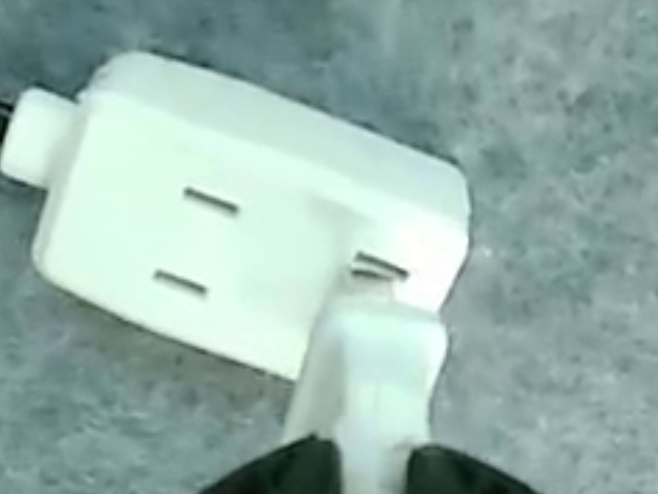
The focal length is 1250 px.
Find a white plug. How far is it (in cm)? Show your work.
Location: (213, 207)
Edge pixels: (6, 132), (440, 300)
Size in the image = sqrt((440 - 6)^2 + (300 - 132)^2) = 465 px
Actual size ≈ 5.6 cm
Distance = focal length * actual size / size in the image = 1250 * 5.6 / 465 = 15.1 cm
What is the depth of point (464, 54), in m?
0.156
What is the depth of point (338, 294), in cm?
15.1
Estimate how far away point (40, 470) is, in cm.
18.5
